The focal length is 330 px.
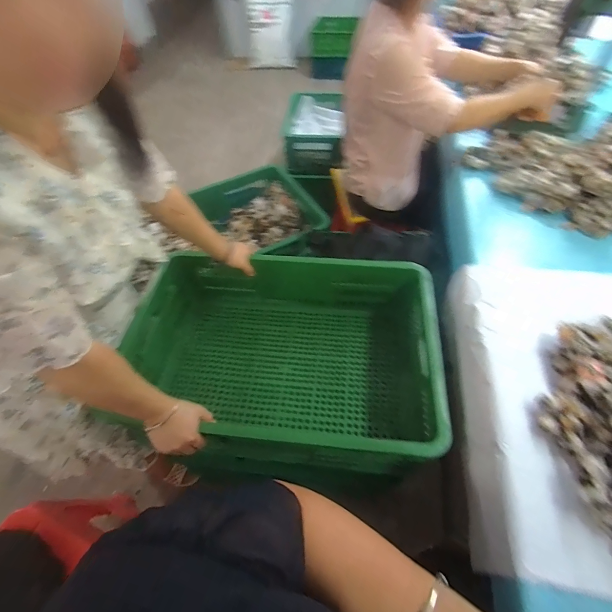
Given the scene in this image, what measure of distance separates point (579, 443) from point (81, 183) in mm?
732

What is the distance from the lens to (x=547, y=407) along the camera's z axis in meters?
0.478

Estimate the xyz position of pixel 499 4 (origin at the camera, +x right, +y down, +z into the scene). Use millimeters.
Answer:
(660, -1025, 1129)

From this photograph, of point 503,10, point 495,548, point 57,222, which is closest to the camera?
point 57,222

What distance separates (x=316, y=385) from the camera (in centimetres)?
78.4

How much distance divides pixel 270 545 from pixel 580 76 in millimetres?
1369

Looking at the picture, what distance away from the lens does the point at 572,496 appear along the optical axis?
1.379 feet

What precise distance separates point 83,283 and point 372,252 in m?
0.646

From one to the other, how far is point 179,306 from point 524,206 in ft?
2.847

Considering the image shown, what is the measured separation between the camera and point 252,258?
2.913 ft

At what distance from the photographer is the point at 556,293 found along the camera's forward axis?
2.564ft

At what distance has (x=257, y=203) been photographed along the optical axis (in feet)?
3.874

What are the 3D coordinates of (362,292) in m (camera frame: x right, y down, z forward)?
(0.150, -0.037, 0.883)

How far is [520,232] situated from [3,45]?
0.913 metres

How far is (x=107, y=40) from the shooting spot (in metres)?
0.314

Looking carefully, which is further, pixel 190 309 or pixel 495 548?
pixel 190 309

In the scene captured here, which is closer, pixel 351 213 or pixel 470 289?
pixel 470 289

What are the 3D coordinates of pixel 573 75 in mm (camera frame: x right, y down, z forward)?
(770, -665, 957)

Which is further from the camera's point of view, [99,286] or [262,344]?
[262,344]

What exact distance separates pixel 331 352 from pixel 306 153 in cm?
112.9

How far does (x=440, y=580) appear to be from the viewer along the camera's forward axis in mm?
337

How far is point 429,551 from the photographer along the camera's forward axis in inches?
39.99

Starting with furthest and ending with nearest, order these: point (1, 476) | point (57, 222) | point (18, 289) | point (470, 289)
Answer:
1. point (1, 476)
2. point (470, 289)
3. point (57, 222)
4. point (18, 289)
